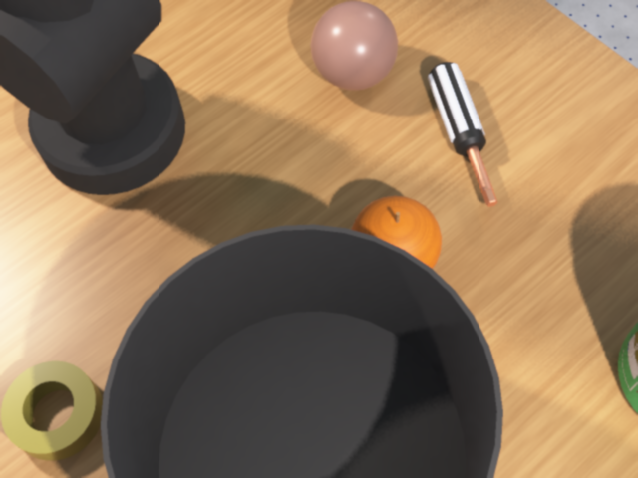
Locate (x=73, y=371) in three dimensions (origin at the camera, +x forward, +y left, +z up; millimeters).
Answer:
(544, 155, -84)

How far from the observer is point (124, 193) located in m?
0.624

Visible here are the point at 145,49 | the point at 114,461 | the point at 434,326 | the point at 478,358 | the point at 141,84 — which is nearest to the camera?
the point at 114,461

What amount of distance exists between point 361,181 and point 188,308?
7.10 inches

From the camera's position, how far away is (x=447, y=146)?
0.631 metres

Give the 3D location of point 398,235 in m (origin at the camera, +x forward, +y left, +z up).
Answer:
(0.539, -0.049, 0.002)

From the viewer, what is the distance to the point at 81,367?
22.25 inches

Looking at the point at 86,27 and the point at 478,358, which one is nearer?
the point at 478,358

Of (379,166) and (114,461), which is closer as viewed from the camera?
(114,461)

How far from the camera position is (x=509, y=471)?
52.4 cm

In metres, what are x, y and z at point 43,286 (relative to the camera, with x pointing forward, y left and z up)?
(0.593, 0.189, -0.032)

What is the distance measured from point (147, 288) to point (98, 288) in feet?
0.111

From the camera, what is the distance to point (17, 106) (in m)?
0.664

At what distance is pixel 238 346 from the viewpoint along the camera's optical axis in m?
0.563

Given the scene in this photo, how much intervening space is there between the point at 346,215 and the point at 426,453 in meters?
0.175

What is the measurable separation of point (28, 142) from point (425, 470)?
375 mm

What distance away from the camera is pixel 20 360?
0.569m

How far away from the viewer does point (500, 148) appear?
629mm

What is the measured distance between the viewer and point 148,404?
50.2cm

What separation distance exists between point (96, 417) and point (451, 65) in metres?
0.350

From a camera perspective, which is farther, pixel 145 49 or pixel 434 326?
pixel 145 49

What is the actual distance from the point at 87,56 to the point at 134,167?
0.353ft

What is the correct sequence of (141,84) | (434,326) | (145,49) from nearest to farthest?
(434,326) < (141,84) < (145,49)
